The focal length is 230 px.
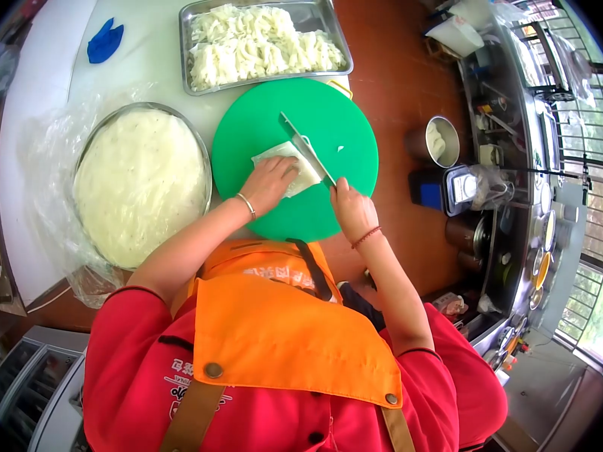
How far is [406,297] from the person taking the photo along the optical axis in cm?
35.9

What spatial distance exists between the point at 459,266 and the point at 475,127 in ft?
4.098

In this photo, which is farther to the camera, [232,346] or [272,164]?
[272,164]

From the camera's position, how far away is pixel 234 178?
508 mm

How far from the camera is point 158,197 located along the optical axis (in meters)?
0.436

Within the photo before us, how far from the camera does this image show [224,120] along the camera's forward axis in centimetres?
47.4

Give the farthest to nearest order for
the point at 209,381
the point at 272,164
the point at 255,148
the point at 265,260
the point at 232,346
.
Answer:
the point at 255,148, the point at 272,164, the point at 265,260, the point at 232,346, the point at 209,381

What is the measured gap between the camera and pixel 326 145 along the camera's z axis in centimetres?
54.0

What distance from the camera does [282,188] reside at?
46.1cm

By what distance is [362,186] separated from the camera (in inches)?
22.68

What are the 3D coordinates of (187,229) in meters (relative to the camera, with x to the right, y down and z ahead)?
(-0.195, 0.006, 0.364)

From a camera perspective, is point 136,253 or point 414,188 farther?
point 414,188

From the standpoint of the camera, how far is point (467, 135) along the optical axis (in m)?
1.524

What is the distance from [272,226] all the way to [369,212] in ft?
0.751

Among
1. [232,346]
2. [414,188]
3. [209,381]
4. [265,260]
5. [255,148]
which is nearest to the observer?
[209,381]

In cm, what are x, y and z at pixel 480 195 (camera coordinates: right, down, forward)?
(132.2, -22.9, 131.7)

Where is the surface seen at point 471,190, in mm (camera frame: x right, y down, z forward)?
(1141, -241, 1231)

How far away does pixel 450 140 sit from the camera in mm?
1309

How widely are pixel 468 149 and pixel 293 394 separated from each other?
217.5 cm

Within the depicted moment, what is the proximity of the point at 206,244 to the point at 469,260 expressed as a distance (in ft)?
6.741

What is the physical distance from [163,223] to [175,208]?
0.043 metres

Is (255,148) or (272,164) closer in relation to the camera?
(272,164)

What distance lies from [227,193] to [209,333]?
392 mm
